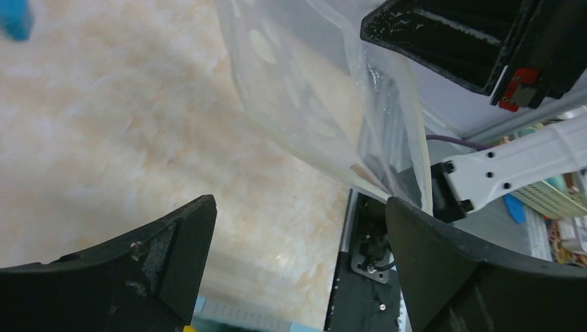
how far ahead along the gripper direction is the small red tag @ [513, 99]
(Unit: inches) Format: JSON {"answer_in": 0.6}
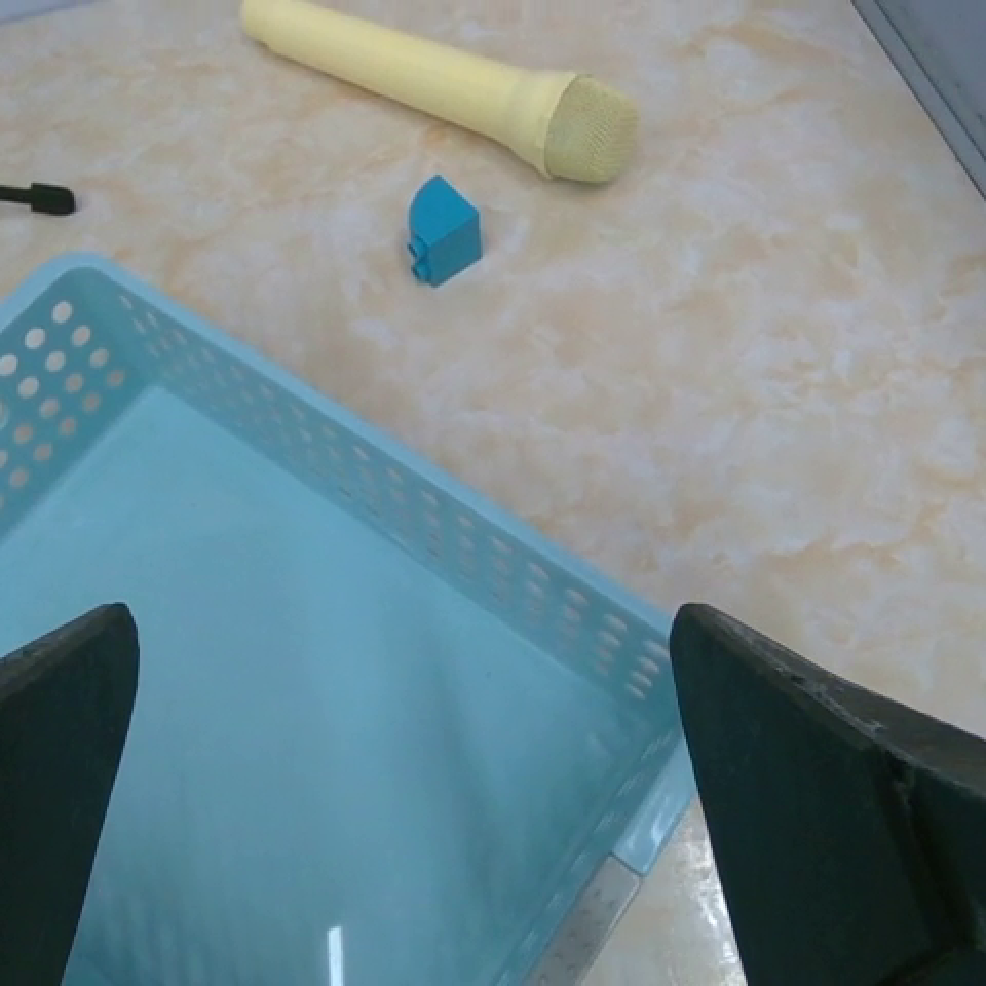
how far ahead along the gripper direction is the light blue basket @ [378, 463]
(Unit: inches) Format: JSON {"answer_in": 5.0}
